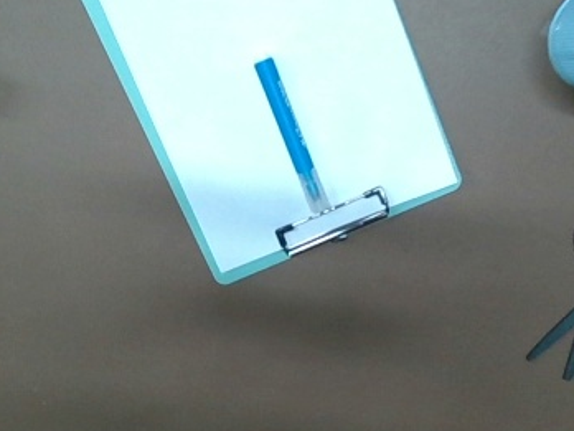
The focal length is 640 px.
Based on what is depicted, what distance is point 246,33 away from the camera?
507 mm

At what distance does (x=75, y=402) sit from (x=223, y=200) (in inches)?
9.23

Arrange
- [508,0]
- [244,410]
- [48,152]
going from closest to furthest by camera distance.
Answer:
[508,0] < [48,152] < [244,410]

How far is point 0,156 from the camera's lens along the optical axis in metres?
0.534

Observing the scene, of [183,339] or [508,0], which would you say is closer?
[508,0]

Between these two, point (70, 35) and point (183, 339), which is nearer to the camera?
point (70, 35)

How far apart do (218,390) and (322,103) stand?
10.55 inches

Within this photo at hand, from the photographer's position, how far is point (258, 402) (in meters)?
0.569

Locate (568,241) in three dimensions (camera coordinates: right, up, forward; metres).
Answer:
(0.235, -0.022, 0.530)

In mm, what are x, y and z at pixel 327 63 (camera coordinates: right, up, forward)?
(32, 119, 508)

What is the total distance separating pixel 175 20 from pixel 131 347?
0.280m

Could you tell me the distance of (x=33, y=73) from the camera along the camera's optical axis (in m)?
0.520

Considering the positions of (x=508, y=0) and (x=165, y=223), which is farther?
(x=165, y=223)

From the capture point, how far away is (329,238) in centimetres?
53.0

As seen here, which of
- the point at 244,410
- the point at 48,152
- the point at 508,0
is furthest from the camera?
the point at 244,410

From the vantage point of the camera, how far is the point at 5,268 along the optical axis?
21.79 inches

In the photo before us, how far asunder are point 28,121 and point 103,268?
13.6 centimetres

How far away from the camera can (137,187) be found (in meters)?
0.535

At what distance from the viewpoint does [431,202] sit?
0.528m

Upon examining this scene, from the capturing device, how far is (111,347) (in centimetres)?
56.4

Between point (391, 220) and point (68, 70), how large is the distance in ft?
0.952

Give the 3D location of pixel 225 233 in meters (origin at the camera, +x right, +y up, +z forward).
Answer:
(-0.052, -0.016, 0.537)

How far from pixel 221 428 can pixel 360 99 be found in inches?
12.43
